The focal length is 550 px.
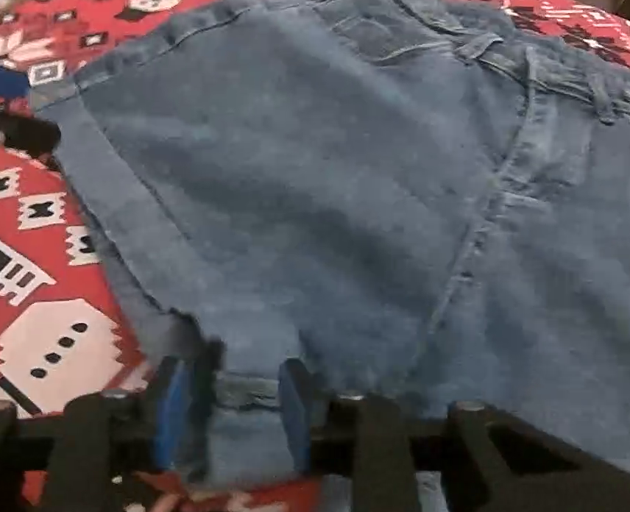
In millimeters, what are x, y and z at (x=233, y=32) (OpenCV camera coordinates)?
(-55, -159, 367)

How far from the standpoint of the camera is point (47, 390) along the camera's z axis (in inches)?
8.66

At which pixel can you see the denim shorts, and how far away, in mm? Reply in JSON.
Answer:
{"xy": [399, 210], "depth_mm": 277}

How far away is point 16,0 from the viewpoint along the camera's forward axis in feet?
4.011

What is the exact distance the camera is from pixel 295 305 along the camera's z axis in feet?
0.799

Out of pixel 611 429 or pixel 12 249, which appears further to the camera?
pixel 12 249

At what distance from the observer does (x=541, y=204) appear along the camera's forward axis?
280 mm

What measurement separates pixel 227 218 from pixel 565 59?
0.977 feet

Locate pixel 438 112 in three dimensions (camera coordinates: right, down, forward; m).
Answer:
(0.077, -0.087, 0.324)

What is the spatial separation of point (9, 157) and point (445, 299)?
28.0 cm

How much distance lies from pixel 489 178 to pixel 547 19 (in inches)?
10.42

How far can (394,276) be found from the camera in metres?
0.253

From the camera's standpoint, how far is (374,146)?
306mm

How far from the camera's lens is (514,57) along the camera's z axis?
0.366 m

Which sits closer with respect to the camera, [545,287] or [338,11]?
[545,287]

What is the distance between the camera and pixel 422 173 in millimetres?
293

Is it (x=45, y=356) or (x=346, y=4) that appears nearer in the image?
(x=45, y=356)

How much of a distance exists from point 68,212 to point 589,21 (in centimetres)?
48.6
